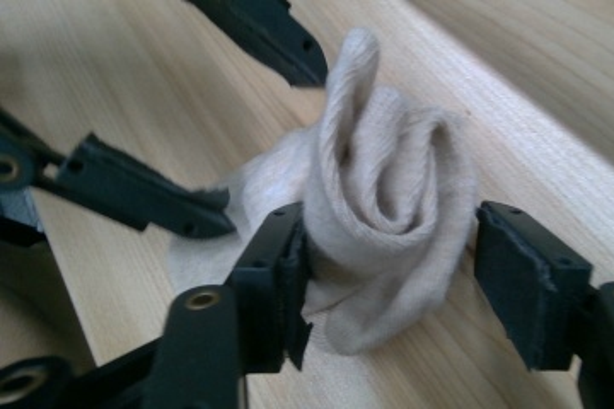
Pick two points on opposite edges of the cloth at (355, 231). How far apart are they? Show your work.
Physical size ≈ 5.9 cm
Edges: (265, 154), (439, 302)
Size in pixels = √((439 - 265)² + (302 - 154)²) = 228 px
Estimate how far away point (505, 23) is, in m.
0.123
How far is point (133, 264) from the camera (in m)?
0.142
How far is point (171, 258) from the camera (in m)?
0.135
